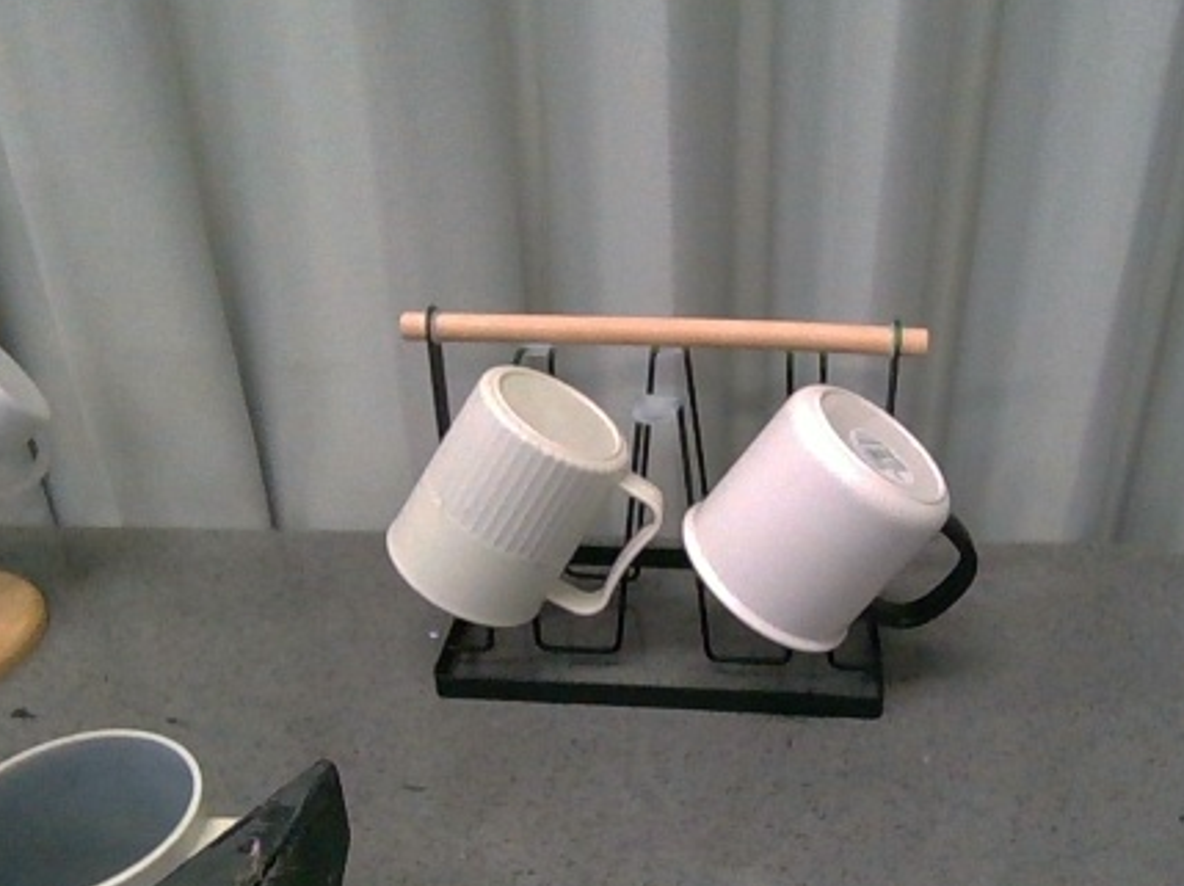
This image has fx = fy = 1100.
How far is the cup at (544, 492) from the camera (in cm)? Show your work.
True span ≈ 11.6 cm
Endpoints: (465, 620), (598, 407)
Apparent span = √((598 − 465)² + (620 − 407)²) = 251 px
Distance = focal length × true span / apparent span = 1100 × 11.6 / 251 = 50.8 cm
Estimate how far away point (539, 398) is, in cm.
50.0
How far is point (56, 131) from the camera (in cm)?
55.9
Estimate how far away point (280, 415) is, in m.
0.685
